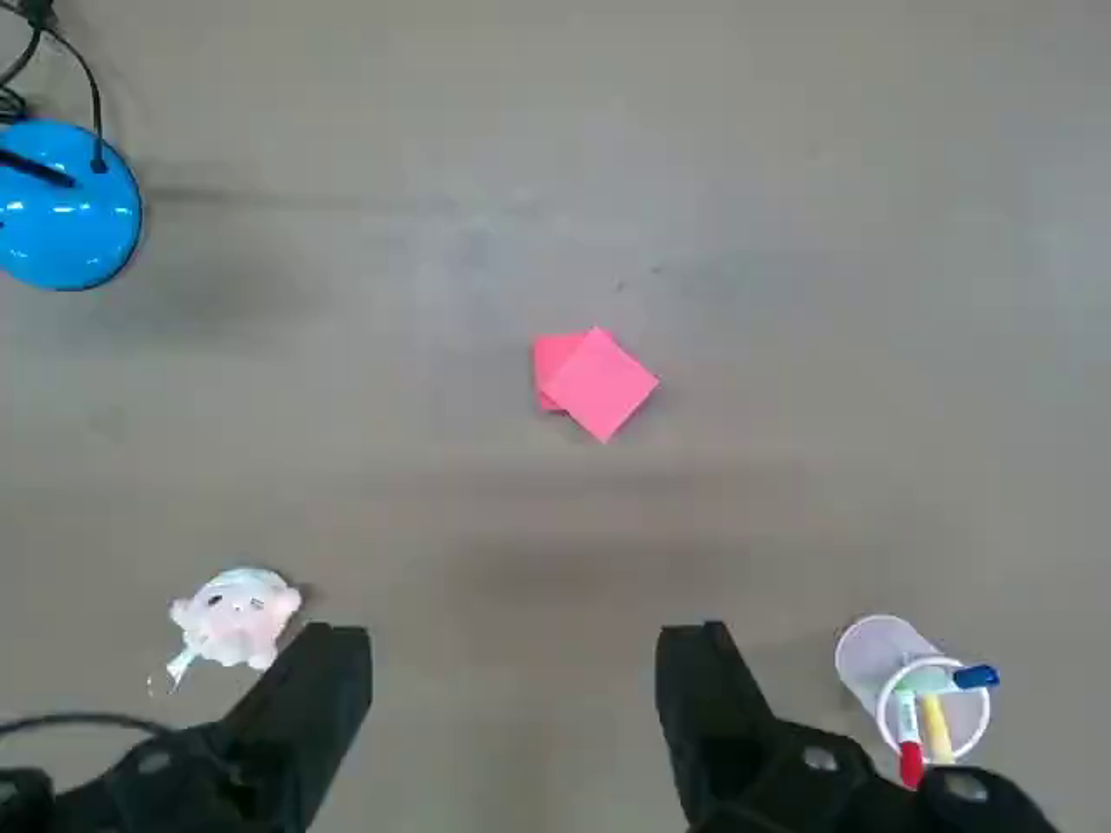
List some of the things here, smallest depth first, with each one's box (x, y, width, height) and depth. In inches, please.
pink sticky note: [540, 328, 120, 115]; 18.6 in
pink sticky note: [533, 333, 52, 78]; 21.3 in
small white plush toy: [167, 567, 135, 120]; 21.5 in
blue desk lamp: [0, 0, 142, 292]; 21.8 in
white pen cup: [835, 614, 156, 146]; 22.8 in

